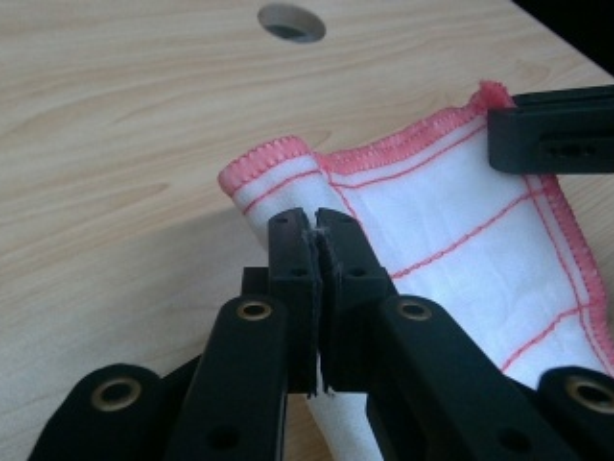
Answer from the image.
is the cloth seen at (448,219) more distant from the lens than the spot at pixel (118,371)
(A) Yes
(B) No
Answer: (A) Yes
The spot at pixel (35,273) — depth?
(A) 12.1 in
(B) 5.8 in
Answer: (B) 5.8 in
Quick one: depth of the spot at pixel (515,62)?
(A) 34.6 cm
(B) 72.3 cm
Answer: (A) 34.6 cm
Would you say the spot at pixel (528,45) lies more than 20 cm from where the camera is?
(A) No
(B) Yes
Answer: (B) Yes
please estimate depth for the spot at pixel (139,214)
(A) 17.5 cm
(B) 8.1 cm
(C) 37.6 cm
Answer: (A) 17.5 cm
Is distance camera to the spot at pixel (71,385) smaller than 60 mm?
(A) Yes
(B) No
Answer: (B) No
